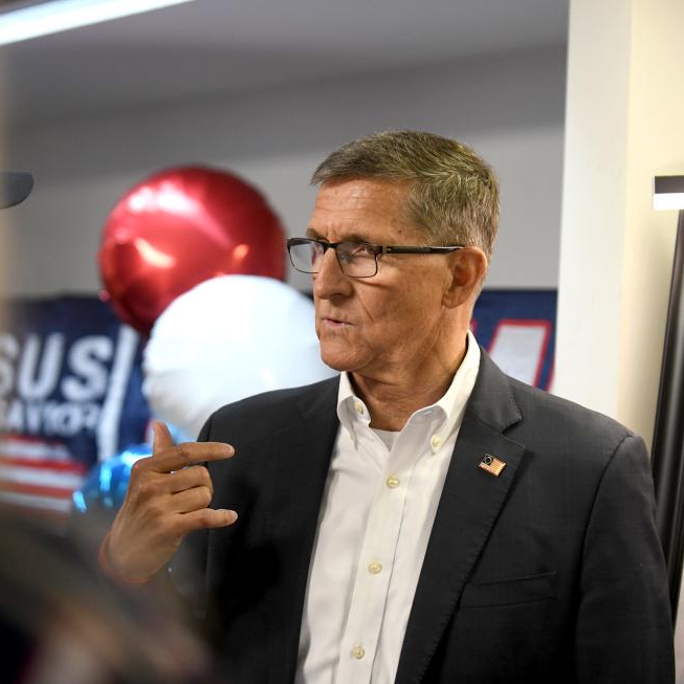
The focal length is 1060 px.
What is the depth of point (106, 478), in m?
2.62
